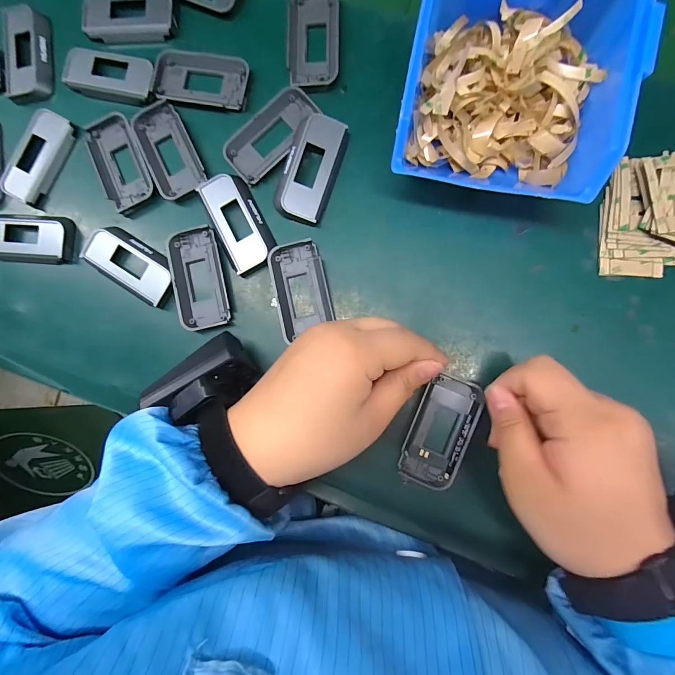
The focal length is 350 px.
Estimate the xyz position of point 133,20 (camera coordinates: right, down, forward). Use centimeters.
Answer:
(-16.0, -24.9, 27.8)

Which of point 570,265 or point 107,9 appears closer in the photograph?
point 570,265

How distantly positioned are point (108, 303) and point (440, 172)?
266mm

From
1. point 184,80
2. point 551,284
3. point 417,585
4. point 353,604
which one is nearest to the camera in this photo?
point 353,604

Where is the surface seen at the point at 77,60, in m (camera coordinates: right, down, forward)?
(-0.202, -0.216, 0.276)

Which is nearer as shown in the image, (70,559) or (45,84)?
(70,559)

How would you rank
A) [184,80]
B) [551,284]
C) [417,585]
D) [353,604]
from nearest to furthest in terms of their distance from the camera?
[353,604] → [417,585] → [551,284] → [184,80]

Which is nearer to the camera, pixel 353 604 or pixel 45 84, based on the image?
pixel 353 604

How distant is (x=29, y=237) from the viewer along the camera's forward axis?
279mm

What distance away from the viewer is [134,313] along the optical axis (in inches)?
10.66

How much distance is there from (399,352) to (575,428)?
9.7cm

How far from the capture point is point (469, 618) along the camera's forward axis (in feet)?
0.58

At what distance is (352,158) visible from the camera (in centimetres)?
26.1

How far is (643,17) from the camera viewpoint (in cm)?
18.9

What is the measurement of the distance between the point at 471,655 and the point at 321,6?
41.5cm

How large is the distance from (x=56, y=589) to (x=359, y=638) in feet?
0.57

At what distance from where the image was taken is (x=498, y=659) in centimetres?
16.3

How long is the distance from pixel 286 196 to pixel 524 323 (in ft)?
0.62

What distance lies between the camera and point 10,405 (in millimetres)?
1090

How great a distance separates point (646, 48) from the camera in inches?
7.31

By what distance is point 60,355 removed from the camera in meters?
0.27

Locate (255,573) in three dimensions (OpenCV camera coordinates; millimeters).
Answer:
(-39, 113, 169)

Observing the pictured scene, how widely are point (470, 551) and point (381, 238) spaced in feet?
0.74
